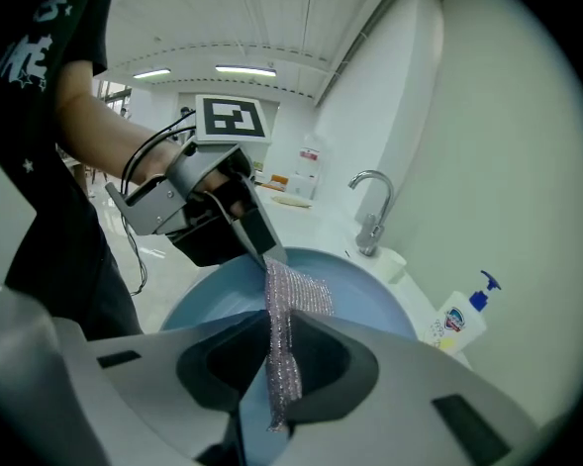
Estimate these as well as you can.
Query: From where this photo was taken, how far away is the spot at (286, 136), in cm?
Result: 352.4 cm
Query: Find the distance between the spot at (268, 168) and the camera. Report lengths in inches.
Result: 152.3 in
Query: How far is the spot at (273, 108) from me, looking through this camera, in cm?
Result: 331.9 cm
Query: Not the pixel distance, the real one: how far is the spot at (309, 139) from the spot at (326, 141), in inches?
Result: 7.3 in
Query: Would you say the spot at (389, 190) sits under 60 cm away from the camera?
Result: yes
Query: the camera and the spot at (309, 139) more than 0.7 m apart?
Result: yes
